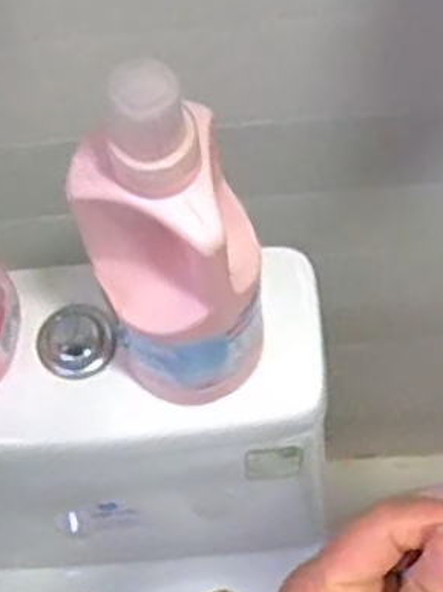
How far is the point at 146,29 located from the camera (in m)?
0.69

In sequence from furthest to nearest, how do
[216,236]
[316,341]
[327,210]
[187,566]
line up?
[187,566]
[327,210]
[316,341]
[216,236]

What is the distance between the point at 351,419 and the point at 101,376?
0.65 m

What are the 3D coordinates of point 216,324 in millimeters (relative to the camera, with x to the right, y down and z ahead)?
(-3, 17, 561)

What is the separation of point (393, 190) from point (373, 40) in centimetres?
17.7

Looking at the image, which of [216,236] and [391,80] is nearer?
[216,236]

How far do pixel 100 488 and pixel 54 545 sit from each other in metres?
0.08

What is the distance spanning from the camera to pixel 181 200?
47.1 centimetres

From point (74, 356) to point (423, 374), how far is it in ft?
2.05

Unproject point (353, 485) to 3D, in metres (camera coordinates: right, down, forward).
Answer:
(0.217, 0.311, 1.528)

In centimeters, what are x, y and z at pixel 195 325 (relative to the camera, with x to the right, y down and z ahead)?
(-1.5, 1.8, 54.6)

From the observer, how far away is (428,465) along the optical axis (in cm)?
144.8

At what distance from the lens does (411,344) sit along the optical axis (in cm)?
113.1

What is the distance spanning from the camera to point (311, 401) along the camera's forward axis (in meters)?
0.68

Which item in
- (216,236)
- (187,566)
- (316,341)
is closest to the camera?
(216,236)

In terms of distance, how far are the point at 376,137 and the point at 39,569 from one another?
536mm

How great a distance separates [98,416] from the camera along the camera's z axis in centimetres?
70.1

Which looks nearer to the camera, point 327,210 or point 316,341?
point 316,341

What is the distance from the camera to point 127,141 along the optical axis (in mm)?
448

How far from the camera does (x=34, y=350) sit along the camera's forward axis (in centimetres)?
68.2

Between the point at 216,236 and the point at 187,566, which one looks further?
the point at 187,566

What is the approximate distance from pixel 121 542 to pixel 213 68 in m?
0.49

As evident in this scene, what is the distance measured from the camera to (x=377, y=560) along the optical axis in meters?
0.31
